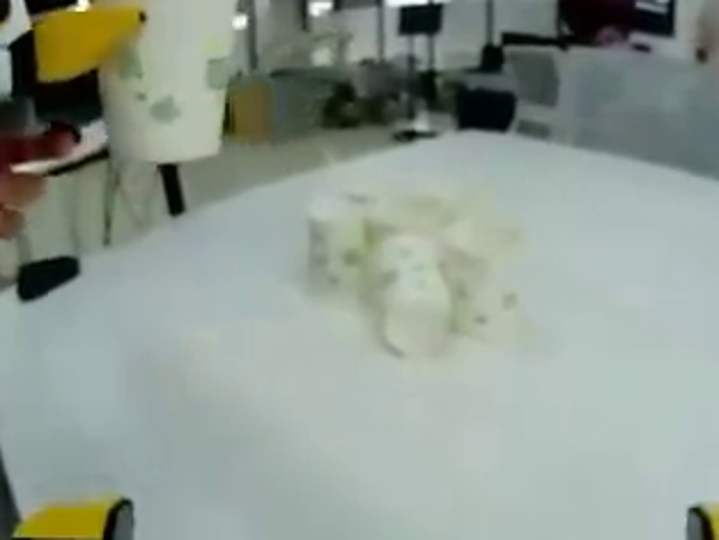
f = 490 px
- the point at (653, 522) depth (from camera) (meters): 0.208
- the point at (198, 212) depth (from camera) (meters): 0.751
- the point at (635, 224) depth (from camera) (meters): 0.611
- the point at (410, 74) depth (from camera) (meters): 5.472
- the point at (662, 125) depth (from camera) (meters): 0.917
